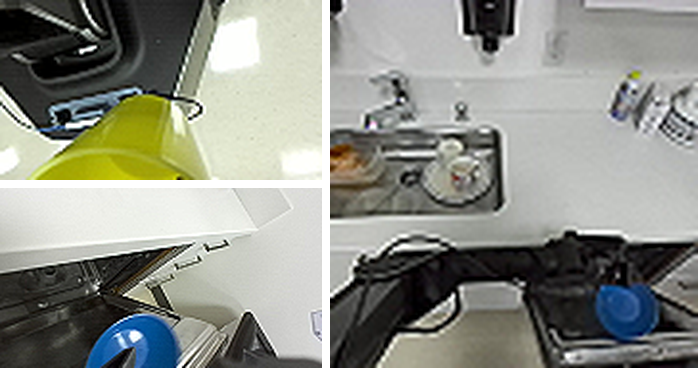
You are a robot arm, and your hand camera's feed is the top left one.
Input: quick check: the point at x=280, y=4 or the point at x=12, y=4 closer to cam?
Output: the point at x=12, y=4
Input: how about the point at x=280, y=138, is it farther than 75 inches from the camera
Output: no
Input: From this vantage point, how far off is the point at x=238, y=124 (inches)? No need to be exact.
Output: roughly 31 inches
